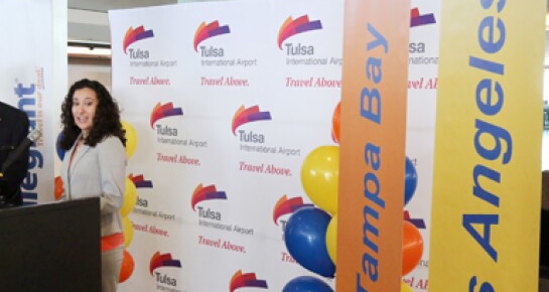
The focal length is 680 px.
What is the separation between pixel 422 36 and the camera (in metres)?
3.27

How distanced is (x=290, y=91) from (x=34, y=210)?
169 cm

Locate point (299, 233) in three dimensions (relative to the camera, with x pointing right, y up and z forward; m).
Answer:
(0.12, -0.42, 3.24)

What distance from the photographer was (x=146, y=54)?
4637 millimetres

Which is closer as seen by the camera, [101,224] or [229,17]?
[101,224]

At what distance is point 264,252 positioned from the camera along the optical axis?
4.02 meters

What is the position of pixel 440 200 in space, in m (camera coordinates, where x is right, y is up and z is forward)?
(0.41, -0.13, 1.64)

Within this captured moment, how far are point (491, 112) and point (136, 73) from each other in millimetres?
3543

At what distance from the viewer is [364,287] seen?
2.06 metres

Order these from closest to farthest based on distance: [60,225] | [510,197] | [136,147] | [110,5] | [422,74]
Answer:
1. [510,197]
2. [60,225]
3. [422,74]
4. [136,147]
5. [110,5]

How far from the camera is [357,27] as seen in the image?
2107mm

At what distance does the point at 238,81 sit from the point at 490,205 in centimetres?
276

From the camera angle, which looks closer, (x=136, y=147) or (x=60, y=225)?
(x=60, y=225)

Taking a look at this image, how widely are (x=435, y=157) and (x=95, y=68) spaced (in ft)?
43.6

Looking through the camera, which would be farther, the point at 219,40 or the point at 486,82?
the point at 219,40

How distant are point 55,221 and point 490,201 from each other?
1.74 meters

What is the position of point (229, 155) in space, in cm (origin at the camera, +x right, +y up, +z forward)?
(-27, -6, 419)

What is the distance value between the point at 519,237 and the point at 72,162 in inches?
90.6

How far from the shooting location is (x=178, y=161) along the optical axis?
14.7ft

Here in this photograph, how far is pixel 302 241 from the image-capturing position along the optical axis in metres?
3.23

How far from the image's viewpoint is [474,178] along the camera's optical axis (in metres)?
1.53

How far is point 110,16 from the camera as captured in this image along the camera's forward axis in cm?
485

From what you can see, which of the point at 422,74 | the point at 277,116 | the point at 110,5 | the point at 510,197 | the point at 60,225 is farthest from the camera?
the point at 110,5
